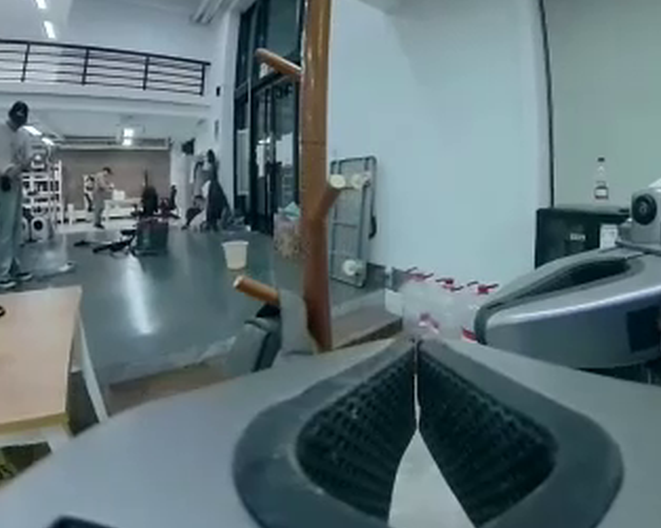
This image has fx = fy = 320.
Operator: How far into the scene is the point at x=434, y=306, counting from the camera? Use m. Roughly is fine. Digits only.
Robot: 2.1
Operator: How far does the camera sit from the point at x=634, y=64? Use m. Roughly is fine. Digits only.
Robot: 1.0
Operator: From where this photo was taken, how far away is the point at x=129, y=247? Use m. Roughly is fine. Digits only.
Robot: 4.4
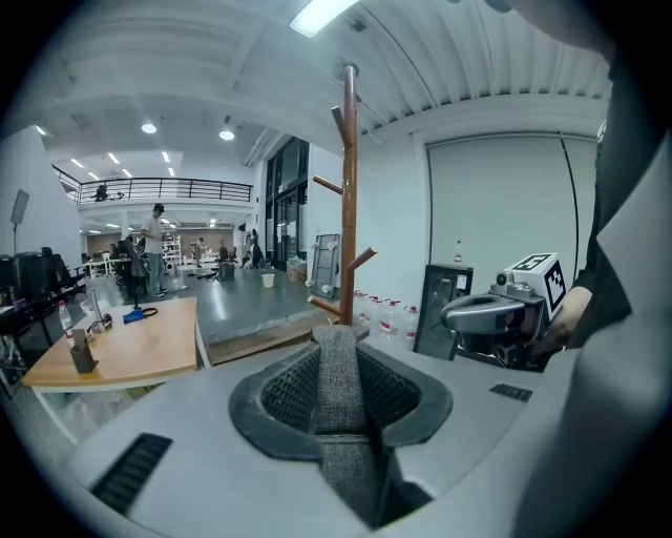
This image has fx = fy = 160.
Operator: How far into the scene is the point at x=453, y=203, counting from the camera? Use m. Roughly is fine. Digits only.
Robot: 1.6
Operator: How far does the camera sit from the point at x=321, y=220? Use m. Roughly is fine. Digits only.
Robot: 3.0
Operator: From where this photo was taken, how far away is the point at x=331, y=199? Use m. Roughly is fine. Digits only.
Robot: 2.8
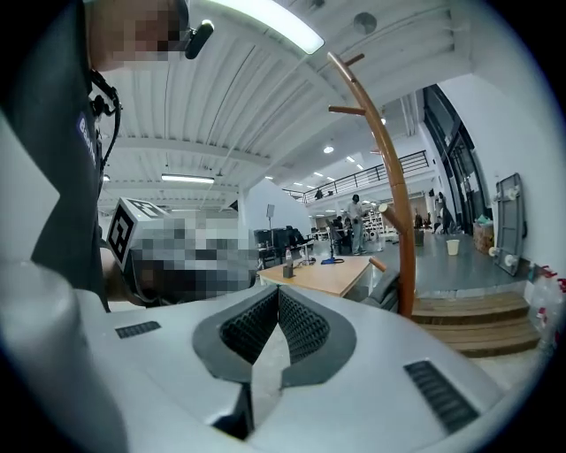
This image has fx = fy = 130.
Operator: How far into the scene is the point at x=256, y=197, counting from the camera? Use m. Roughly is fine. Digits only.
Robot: 4.4
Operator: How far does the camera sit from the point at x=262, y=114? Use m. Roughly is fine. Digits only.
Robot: 1.6
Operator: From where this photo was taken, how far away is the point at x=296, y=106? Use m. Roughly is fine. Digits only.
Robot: 1.5
